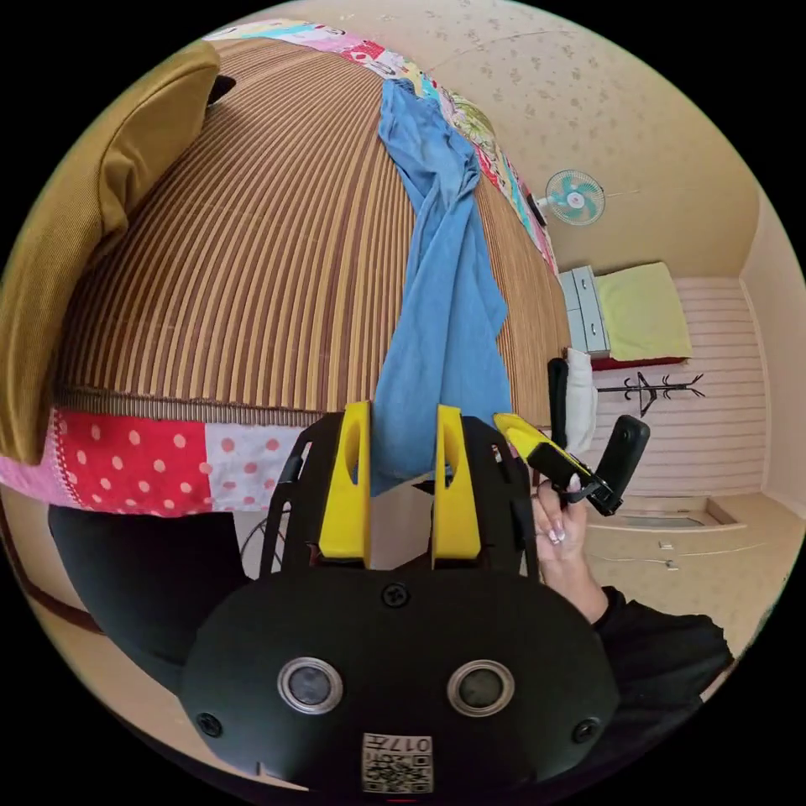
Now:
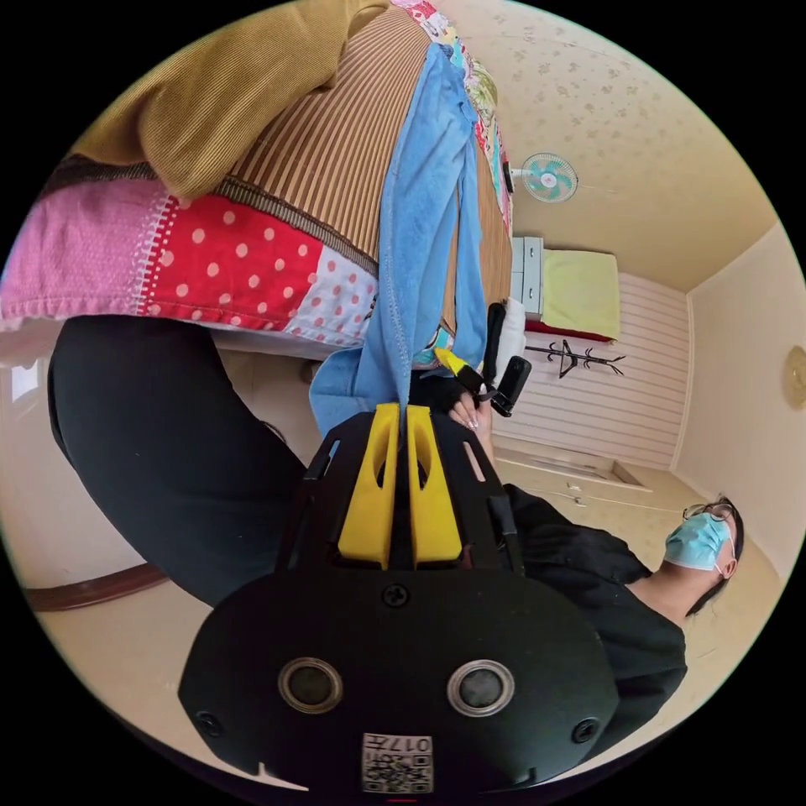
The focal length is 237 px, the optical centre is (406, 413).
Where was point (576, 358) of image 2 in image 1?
[654, 389]
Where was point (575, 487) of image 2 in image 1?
[667, 546]
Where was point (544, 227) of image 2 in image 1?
[587, 252]
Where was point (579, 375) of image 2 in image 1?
[661, 408]
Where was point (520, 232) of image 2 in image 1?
[565, 265]
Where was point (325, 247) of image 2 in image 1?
[206, 424]
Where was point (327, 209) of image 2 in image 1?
[194, 370]
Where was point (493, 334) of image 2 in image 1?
[557, 397]
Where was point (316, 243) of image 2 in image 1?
[196, 427]
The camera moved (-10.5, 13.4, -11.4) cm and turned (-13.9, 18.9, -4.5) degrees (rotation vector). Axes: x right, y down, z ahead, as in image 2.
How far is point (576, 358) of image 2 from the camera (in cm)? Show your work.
In image 1: (654, 389)
Lens distortion: too large to triangulate
Depth by eye ≈ 264.3 cm
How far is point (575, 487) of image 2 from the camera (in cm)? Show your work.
In image 1: (667, 546)
Lens distortion: too large to triangulate
Depth by eye ≈ 183.4 cm
